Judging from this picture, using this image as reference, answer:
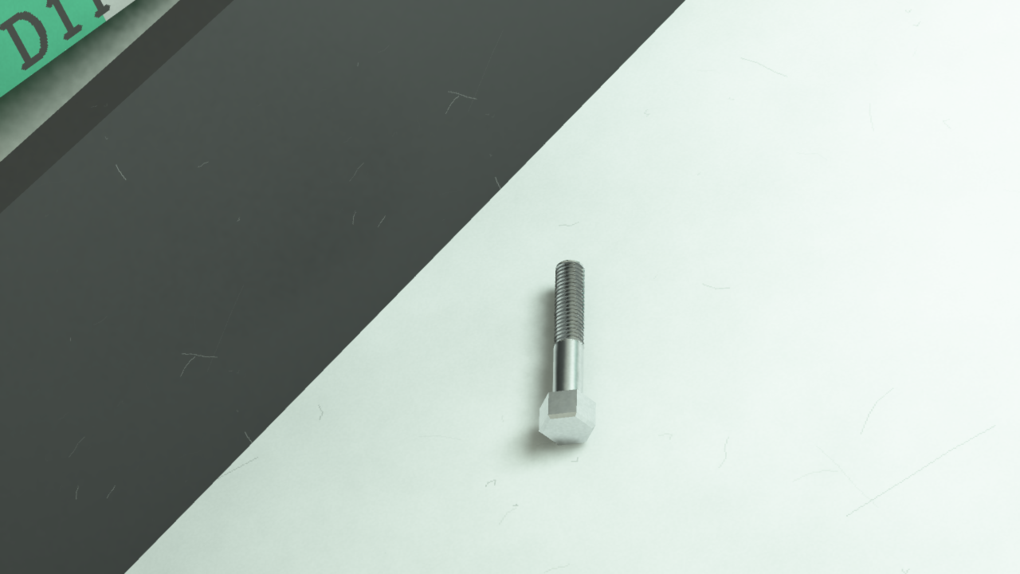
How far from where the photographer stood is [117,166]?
56.8 centimetres

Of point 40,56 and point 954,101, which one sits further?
point 954,101

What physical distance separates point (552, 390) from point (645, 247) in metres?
0.056

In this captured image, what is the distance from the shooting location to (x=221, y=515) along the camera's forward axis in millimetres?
633

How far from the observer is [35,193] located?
55.1 cm

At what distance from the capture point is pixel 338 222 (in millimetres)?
638

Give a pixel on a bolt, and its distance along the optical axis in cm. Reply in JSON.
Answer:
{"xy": [567, 395], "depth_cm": 61.8}

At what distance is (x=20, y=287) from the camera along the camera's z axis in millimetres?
559

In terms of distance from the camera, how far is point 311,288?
640 mm

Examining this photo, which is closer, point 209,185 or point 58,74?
point 209,185

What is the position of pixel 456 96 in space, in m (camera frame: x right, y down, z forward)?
(-0.014, -0.050, 0.655)

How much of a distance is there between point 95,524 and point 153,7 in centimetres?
14.3

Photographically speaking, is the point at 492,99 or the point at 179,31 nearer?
the point at 179,31

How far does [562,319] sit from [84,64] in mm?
144

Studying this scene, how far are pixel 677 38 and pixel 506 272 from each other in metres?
0.094

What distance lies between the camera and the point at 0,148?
2.120 ft

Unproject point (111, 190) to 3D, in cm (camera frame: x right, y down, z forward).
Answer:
(-9.1, -2.2, 56.9)

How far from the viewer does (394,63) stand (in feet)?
2.066
